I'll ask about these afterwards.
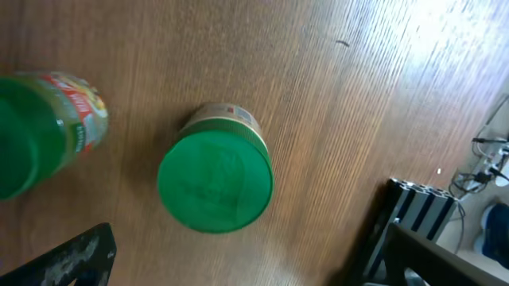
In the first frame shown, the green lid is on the left.
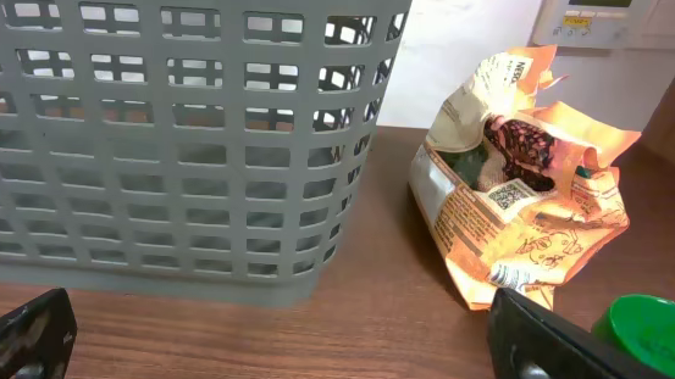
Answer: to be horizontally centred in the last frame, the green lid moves left.
